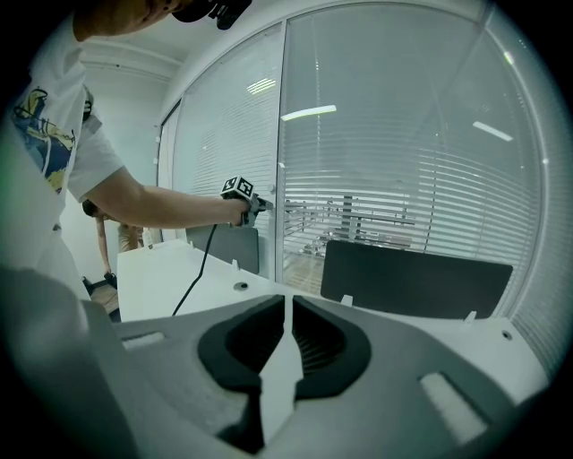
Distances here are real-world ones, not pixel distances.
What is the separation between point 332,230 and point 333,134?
0.344m

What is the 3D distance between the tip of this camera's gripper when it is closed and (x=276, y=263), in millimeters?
497

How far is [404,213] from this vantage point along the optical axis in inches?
13.40

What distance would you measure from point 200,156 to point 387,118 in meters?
1.021

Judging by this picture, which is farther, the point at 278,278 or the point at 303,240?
the point at 278,278

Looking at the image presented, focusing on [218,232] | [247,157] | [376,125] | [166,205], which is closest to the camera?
[166,205]

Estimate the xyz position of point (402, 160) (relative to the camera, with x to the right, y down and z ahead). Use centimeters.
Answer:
(35.7, -21.2, 31.5)

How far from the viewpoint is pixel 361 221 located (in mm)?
411

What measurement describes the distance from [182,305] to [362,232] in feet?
2.295

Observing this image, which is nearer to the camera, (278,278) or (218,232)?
(278,278)

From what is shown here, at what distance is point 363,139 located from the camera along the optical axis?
0.361 m

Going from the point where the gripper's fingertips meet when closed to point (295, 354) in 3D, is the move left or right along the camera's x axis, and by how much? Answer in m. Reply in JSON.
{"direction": "right", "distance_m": 0.030}

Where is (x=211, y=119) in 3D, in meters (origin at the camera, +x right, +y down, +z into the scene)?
(-0.489, -0.713, 0.674)

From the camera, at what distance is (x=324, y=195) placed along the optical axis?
0.457m

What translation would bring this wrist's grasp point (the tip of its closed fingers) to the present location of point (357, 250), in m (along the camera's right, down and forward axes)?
(0.230, 0.016, 0.288)

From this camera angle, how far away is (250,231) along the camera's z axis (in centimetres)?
59.7

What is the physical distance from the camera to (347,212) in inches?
16.84

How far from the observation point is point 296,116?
1.465 feet

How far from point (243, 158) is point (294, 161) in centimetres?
26.9

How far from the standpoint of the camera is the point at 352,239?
430 millimetres

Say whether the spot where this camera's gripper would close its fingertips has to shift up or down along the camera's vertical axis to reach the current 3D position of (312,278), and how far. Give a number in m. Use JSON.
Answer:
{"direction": "down", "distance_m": 0.146}

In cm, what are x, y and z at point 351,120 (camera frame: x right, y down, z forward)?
(22.2, -37.0, 36.4)

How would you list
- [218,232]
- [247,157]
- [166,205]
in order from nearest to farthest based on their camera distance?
[166,205]
[247,157]
[218,232]

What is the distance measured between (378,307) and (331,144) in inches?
23.18

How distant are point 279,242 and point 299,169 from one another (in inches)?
11.92

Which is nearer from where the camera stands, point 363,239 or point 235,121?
point 363,239

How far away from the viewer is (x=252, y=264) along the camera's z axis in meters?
0.630
